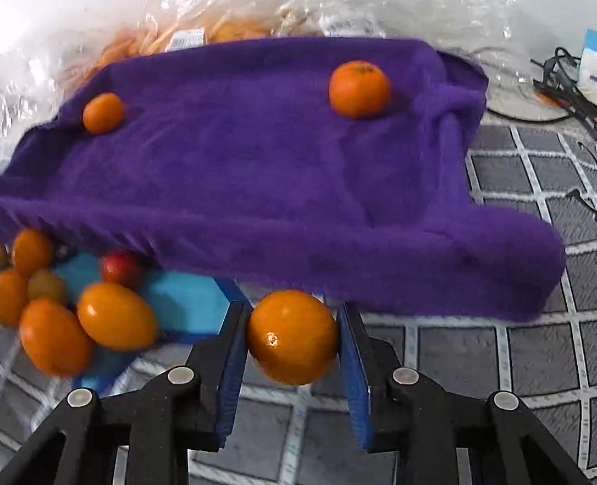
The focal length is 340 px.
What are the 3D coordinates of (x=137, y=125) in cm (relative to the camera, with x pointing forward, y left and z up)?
(25.7, 14.0, 10.0)

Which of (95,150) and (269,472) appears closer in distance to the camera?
(269,472)

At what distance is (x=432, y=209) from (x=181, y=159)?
16.5cm

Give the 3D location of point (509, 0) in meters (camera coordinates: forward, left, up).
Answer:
(0.229, -0.219, 0.243)

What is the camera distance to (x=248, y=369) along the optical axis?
0.138m

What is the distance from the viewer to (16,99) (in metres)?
0.291

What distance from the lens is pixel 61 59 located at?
0.298 m

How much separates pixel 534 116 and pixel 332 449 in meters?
0.274

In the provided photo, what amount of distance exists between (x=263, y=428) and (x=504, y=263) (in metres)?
0.116

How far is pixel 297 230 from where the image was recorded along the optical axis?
0.131 metres

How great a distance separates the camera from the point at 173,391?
0.068m

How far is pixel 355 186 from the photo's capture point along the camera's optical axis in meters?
0.182

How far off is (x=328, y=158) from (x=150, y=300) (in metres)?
0.130

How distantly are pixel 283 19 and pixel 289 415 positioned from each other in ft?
1.127

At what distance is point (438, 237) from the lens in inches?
4.71

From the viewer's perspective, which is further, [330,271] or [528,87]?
[528,87]

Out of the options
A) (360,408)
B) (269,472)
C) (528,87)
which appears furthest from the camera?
(528,87)

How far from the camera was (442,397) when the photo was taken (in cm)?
6.6

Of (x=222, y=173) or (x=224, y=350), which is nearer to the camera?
(x=224, y=350)

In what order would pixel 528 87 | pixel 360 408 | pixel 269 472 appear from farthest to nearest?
pixel 528 87, pixel 269 472, pixel 360 408

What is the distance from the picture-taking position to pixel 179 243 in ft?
0.489

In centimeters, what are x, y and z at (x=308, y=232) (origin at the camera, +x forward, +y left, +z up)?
(13.0, -0.4, 0.4)
